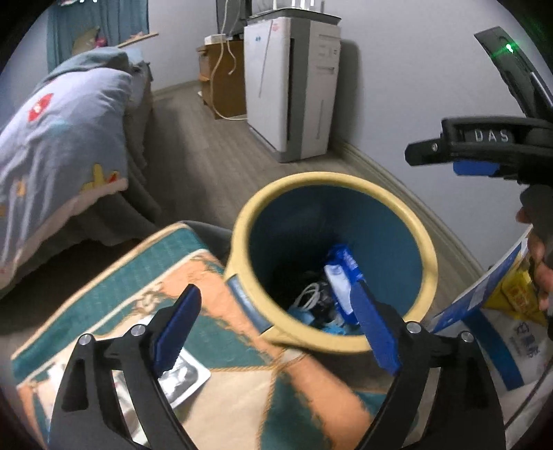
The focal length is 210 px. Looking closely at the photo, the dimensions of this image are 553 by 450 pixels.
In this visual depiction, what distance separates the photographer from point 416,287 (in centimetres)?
22.1

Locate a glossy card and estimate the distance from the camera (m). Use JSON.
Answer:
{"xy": [183, 377], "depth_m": 0.156}

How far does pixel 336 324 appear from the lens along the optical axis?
39.9 cm

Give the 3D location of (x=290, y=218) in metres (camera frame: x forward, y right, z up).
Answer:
(0.343, 0.022, 0.016)

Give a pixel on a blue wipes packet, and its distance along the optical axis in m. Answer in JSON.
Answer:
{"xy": [340, 267], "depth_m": 0.402}

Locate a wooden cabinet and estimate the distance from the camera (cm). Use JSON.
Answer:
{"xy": [221, 76], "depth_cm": 95.1}

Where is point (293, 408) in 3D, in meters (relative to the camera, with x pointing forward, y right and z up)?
(0.145, 0.016, -0.166)

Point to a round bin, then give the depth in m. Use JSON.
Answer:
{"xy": [429, 256], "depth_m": 0.222}

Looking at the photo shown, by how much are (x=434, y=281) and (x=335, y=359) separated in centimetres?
27.7

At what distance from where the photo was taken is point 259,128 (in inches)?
34.76

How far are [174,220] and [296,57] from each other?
0.65 metres

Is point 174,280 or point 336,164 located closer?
point 174,280

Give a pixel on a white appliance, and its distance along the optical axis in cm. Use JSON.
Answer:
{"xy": [294, 87], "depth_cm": 59.3}

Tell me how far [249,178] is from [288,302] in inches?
19.25

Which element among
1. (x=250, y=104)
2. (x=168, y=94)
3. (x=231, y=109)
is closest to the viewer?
(x=250, y=104)

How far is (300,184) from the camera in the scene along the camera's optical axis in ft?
1.03

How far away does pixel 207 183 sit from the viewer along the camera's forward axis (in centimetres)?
73.1

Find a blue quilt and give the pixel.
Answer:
(62, 132)

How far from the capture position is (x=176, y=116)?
4.185 feet

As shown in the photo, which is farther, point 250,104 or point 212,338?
point 250,104

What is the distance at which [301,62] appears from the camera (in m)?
0.53

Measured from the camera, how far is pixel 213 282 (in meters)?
0.23

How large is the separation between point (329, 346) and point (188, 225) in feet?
0.81
